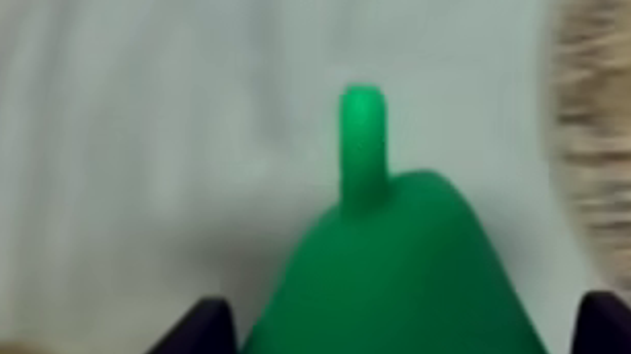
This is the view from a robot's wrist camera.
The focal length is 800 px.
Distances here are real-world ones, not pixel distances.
The Euclidean distance from the spot at x=83, y=130 to the spot at x=83, y=206 measures 4.8 centimetres.
Depth comparison of the spot at x=617, y=153 and the spot at x=175, y=44: the farther is the spot at x=175, y=44.
Along the camera's viewing axis, the spot at x=83, y=206 is 49.3 centimetres out.
By my estimate, the spot at x=83, y=130 is 49.4 centimetres from the camera.
